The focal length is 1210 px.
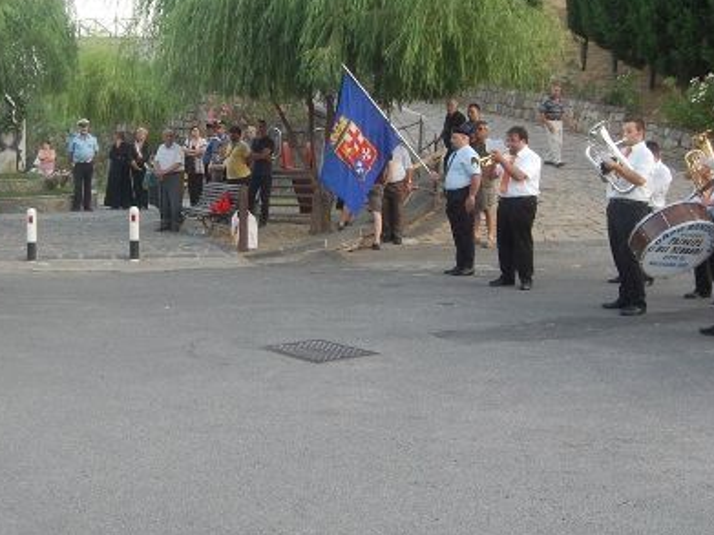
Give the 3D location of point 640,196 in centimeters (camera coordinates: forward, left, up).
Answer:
(1244, -284, 73)

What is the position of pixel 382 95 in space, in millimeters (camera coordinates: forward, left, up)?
(19375, -412, 2748)

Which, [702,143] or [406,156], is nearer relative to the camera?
[702,143]

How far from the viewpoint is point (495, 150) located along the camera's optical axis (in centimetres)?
1404

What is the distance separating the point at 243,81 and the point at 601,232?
21.7 feet

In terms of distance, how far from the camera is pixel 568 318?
12064 millimetres

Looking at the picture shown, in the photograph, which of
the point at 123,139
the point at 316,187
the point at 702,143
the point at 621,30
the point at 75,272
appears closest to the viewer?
the point at 702,143

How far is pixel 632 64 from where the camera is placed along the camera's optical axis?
1479 inches

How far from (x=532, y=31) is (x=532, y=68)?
0.63 meters

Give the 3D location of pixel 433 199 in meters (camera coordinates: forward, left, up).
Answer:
(22.42, -1.40, 1.25)

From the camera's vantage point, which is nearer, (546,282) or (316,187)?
(546,282)

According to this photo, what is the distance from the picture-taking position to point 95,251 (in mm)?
18439

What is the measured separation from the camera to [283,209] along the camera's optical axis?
24.4m

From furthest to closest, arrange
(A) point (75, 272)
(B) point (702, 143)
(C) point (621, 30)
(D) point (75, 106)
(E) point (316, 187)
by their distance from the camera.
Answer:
1. (D) point (75, 106)
2. (C) point (621, 30)
3. (E) point (316, 187)
4. (A) point (75, 272)
5. (B) point (702, 143)

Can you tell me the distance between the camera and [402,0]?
1769 cm

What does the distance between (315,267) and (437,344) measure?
20.8 ft

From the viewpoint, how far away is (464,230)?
15359mm

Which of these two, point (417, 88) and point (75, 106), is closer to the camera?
point (417, 88)

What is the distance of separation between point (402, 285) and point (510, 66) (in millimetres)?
6025

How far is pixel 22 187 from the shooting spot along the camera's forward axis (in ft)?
99.7

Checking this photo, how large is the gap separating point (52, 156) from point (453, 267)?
17.8 m

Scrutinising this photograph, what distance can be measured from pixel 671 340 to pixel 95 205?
780 inches

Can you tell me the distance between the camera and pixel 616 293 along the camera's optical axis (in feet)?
46.2
